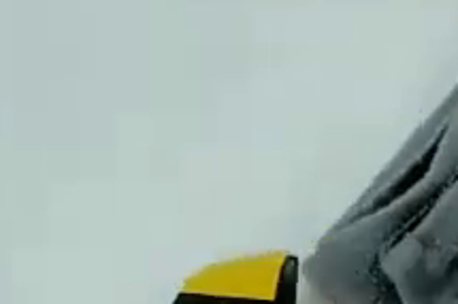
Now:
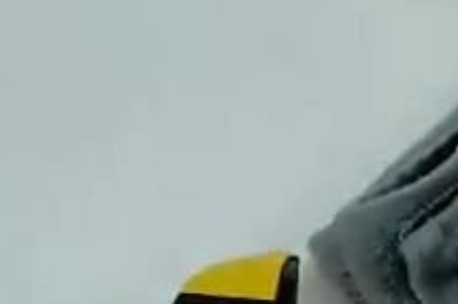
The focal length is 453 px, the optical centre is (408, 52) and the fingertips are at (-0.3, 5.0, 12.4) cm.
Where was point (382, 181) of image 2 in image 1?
[359, 205]
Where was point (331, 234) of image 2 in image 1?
[316, 262]
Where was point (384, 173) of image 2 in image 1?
[361, 197]
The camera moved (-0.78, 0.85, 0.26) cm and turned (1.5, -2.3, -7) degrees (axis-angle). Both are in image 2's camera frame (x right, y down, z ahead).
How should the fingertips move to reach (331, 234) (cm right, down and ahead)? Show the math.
Match in image 1: (316, 262)
Lens distortion: too large to triangulate
Depth by eye ≈ 13.8 cm
Right of the camera ≈ -2.5 cm
Down from the camera ≈ 6.0 cm
Offset = (right, down, depth) - fingertips = (-2.5, 6.0, 13.8) - (-0.3, 5.0, 12.4) = (-2.2, 1.0, 1.4) cm
Between the fingers? maybe
